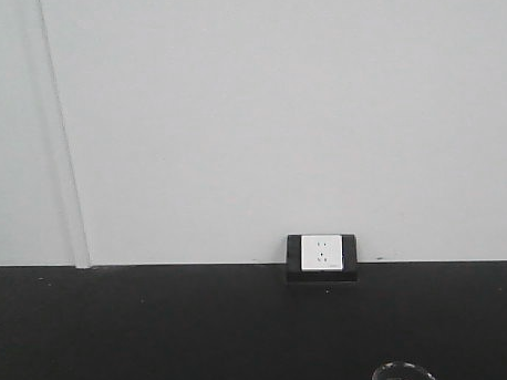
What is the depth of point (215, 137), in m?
1.073
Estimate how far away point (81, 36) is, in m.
0.991
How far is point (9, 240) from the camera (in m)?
1.157
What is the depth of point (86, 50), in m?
1.006
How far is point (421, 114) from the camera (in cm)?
107.3
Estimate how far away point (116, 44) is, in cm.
100.3
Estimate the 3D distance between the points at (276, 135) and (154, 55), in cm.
26.5
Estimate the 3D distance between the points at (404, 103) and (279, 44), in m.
0.260
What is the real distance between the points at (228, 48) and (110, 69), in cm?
22.6
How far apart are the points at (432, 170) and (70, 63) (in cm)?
71.9
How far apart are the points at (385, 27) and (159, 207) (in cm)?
56.4
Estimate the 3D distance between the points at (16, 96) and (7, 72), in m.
0.045
